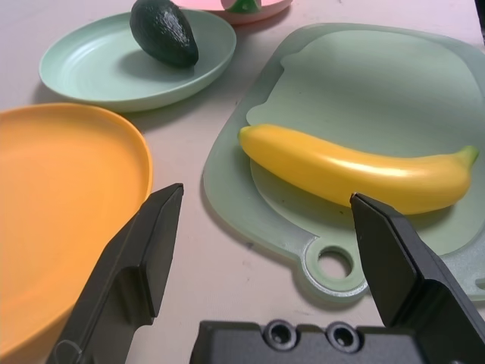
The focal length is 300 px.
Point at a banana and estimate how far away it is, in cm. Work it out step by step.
Position in the image: (356, 171)
Edges: (253, 160), (470, 183)
Size in the image = sqrt((470 - 253)^2 + (183 - 160)^2) = 218 px
Physical size: about 13.1 cm
Depth = focal length * physical size / size in the image = 300 * 13.1 / 218 = 18.0 cm
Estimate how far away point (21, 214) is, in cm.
20.3
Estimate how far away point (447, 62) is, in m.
0.30
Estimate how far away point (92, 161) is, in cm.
23.1
